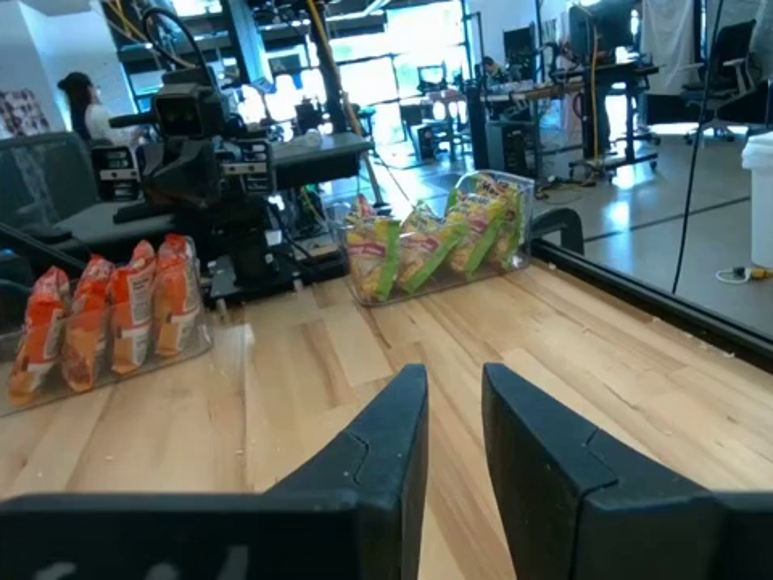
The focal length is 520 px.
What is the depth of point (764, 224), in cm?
258.0
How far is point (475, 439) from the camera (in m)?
0.379
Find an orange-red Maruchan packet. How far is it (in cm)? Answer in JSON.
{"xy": [89, 313], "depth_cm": 53.5}
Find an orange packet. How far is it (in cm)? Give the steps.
Pixel: (132, 276)
Edge pixels: (126, 373), (133, 251)
Span in the image = √((133 - 126)² + (373 - 251)²) = 122 px
Actual span ≈ 14.1 cm
Depth = focal length × actual span / span in the image = 520 × 14.1 / 122 = 60.1 cm
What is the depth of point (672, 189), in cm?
425.9
